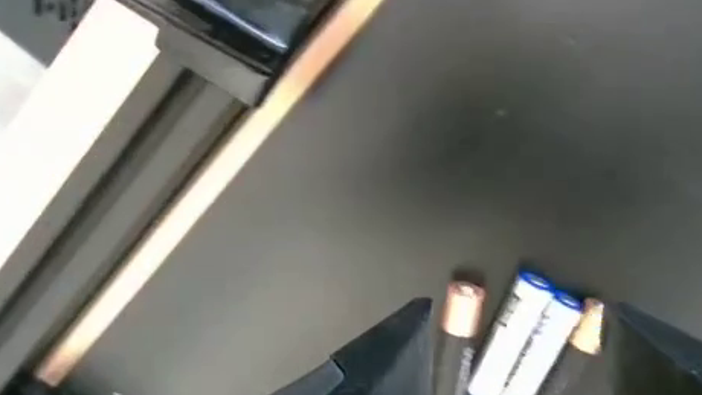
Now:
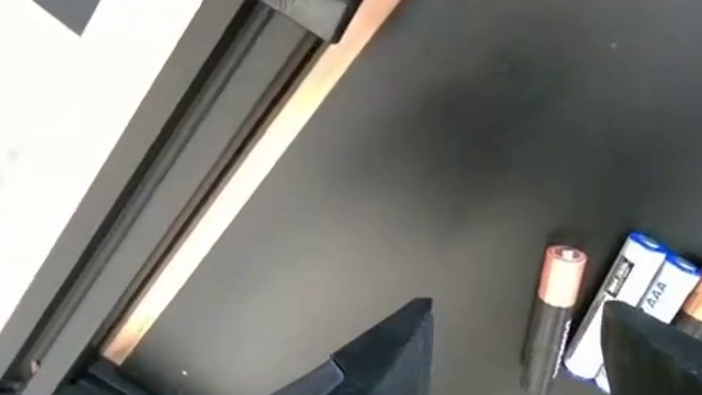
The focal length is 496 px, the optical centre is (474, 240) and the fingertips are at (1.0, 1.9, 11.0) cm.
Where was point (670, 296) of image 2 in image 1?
[556, 329]
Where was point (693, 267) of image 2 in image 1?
[576, 303]
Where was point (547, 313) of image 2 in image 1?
[450, 342]
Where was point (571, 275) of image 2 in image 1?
[471, 308]
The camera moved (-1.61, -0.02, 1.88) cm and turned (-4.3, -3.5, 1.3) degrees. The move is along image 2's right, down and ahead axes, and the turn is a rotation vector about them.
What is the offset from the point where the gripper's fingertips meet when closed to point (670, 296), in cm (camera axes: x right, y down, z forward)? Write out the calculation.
In image 1: (556, 329)
Lens distortion: small
Without the rotation = (556, 329) rotated by (4.3, 3.5, -1.3) degrees = (588, 290)
Parallax in x = 588 - 670 = -82 px
Pixels from centre = 588 - 474 = 114 px
Depth = (focal length * move right - pixels from centre * move ahead) / parallax = (496 * (-1.61) - 114 * 1.88) / (-82) = (-798.56 - 214.32) / (-82) = -1012.88 / (-82) = 12.4 cm
Right of the camera = (x - centre x) * depth / focal length = (670 - 474) * 12.4 / 496 = 4.9 cm
Down from the camera = (y - centre y) * depth / focal length = (296 - 240) * 12.4 / 496 = 1.4 cm
From the fingertips = (right, down, depth) - fingertips = (4.9, 1.4, 12.4) - (1.0, 1.9, 11.0) = (3.9, -0.5, 1.4) cm
Would closing now pinch that exact spot? maybe
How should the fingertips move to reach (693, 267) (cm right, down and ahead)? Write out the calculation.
In image 1: (576, 303)
Lens distortion: small
Without the rotation = (576, 303) rotated by (4.3, 3.5, -1.3) degrees = (608, 263)
Parallax in x = 608 - 693 = -85 px
Pixels from centre = 608 - 474 = 134 px
Depth = (focal length * move right - pixels from centre * move ahead) / parallax = (496 * (-1.61) - 134 * 1.88) / (-85) = (-798.56 - 251.92) / (-85) = -1050.48 / (-85) = 12.4 cm
Right of the camera = (x - centre x) * depth / focal length = (693 - 474) * 12.4 / 496 = 5.5 cm
Down from the camera = (y - centre y) * depth / focal length = (267 - 240) * 12.4 / 496 = 0.7 cm
From the fingertips = (right, down, depth) - fingertips = (5.5, 0.7, 12.4) - (1.0, 1.9, 11.0) = (4.5, -1.2, 1.4) cm
Would closing now pinch that exact spot? no
